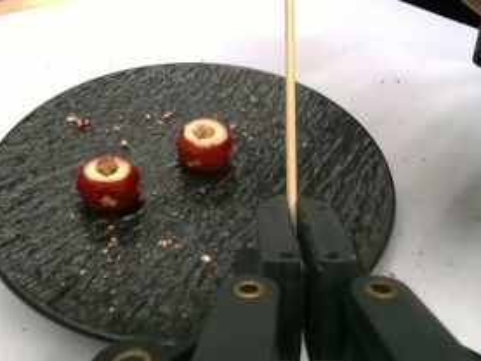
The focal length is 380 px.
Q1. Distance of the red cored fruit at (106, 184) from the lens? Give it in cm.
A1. 17.6 centimetres.

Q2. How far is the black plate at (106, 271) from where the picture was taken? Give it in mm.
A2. 159 millimetres.

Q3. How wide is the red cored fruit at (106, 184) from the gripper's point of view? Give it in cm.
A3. 2.9 centimetres.

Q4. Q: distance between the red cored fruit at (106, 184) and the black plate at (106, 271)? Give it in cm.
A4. 4.2 centimetres.

